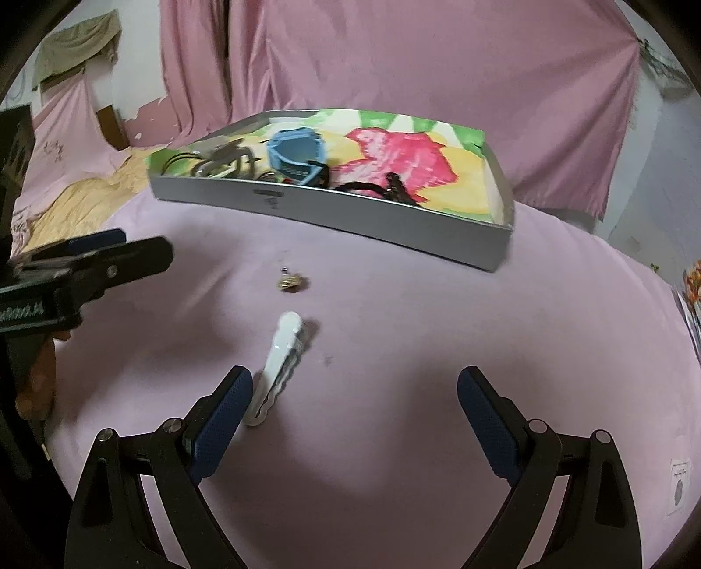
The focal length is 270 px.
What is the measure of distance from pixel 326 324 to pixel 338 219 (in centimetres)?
7.5

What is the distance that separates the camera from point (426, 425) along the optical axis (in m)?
0.107

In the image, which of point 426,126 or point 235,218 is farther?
point 426,126

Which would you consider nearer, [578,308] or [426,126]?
[578,308]

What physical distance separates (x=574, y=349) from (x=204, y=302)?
0.773 ft

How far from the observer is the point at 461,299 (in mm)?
153

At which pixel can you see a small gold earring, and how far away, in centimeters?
[290,281], 15.1 centimeters

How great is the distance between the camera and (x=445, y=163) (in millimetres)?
276

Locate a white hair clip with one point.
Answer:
(278, 363)

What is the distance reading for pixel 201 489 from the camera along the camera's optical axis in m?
0.080

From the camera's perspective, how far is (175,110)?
44.74 inches

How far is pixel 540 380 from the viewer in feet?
0.386

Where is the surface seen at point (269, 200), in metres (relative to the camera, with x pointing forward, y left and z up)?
(0.179, 0.060, 0.068)

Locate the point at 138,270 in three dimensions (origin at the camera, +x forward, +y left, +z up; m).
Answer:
(0.095, 0.098, 0.011)

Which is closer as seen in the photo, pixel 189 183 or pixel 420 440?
pixel 420 440

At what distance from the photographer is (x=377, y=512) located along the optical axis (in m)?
0.082

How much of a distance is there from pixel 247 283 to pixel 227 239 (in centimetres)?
5.1

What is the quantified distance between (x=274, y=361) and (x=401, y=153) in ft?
0.915

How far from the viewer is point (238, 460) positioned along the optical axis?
0.093 m
